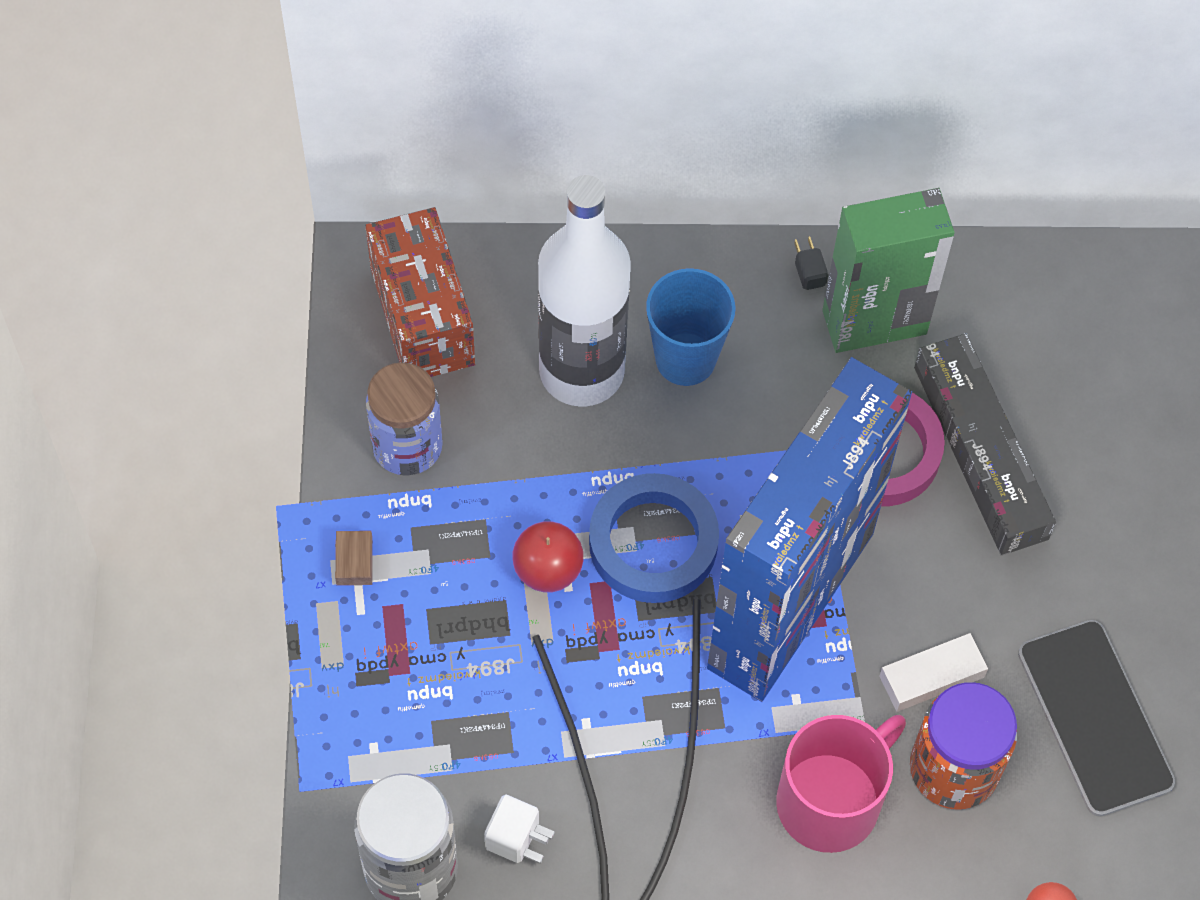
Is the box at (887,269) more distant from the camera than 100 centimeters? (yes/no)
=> Yes
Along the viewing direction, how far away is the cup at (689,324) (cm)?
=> 235
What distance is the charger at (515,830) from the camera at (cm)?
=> 212
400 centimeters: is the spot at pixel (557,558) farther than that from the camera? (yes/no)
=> No
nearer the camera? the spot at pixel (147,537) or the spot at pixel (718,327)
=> spot at pixel (718,327)
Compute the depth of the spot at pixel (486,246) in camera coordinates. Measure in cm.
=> 240
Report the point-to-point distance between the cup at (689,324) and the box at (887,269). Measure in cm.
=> 20
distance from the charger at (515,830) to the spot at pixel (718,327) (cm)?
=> 49
